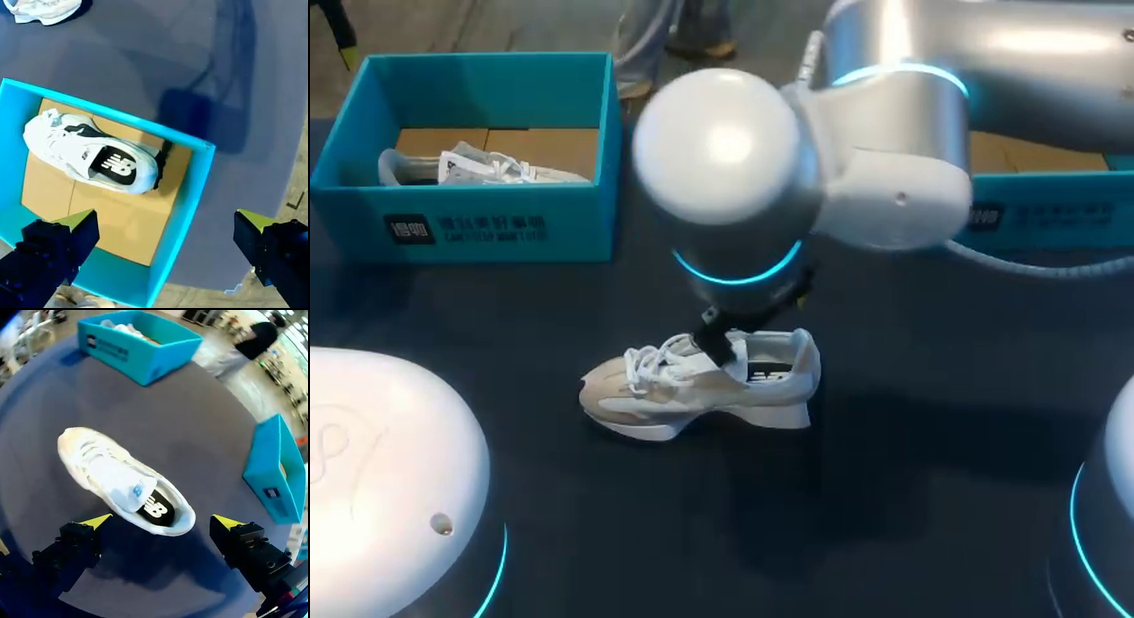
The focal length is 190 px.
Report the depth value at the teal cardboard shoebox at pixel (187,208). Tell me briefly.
The depth is 0.249 m.
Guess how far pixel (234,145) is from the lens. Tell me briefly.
0.362 m from the camera.
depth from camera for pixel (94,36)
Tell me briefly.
Estimated at 0.370 m.
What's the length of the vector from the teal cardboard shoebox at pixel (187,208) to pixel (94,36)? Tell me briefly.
approx 0.407 m
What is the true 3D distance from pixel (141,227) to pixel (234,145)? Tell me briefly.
0.253 m
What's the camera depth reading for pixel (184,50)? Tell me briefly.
0.357 m, roughly.
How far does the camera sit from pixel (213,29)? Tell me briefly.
Roughly 0.349 m from the viewpoint.
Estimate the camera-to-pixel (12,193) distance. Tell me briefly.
It's 0.365 m away.
